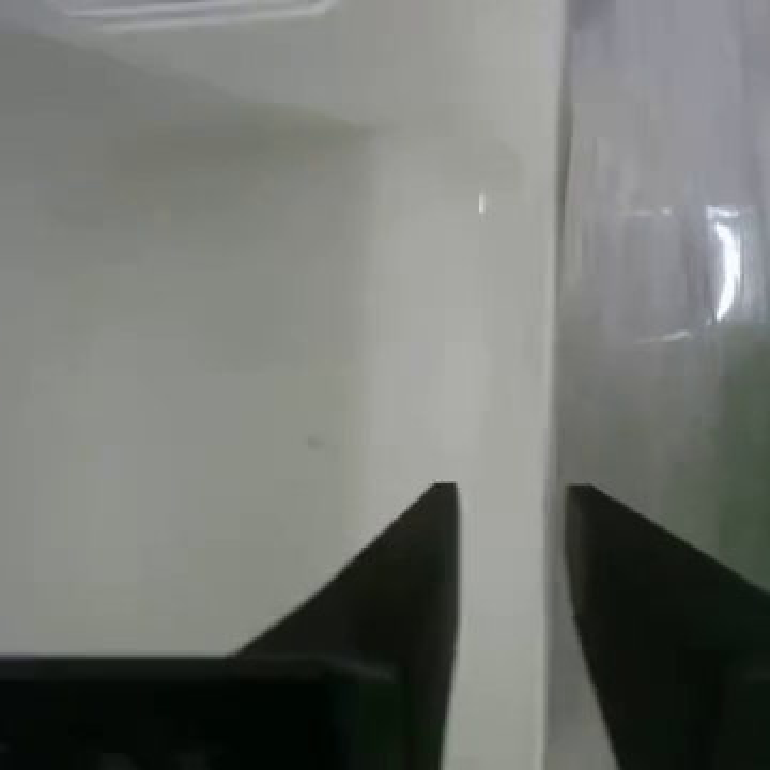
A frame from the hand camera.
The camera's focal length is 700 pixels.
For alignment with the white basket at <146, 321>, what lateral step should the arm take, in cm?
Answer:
left by 12.3 centimetres
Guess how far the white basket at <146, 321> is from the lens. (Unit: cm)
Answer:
approx. 25.5 centimetres
